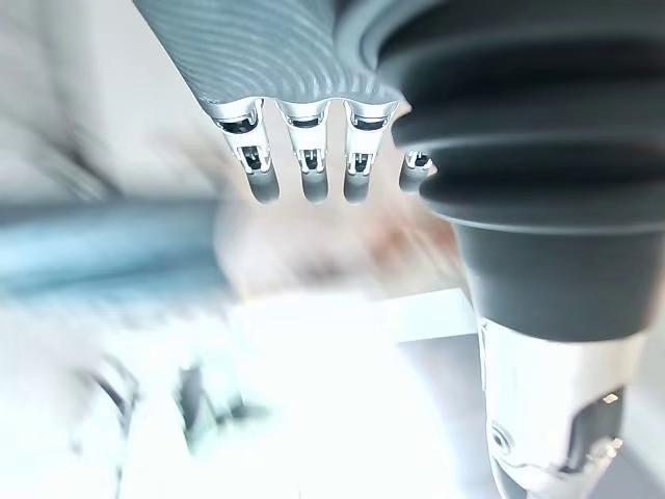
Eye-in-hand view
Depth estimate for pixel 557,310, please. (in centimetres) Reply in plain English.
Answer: The depth is 7.0 cm.
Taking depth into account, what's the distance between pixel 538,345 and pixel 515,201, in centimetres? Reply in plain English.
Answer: Straight line: 3.7 cm.
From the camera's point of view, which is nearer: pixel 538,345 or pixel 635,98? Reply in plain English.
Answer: It's pixel 635,98.
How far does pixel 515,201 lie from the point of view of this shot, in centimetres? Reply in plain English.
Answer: Close to 6.1 cm.
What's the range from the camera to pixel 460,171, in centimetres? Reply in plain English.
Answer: I'd say 7.0 cm.
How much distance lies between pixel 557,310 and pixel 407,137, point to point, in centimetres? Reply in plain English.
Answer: Estimated: 5.1 cm.
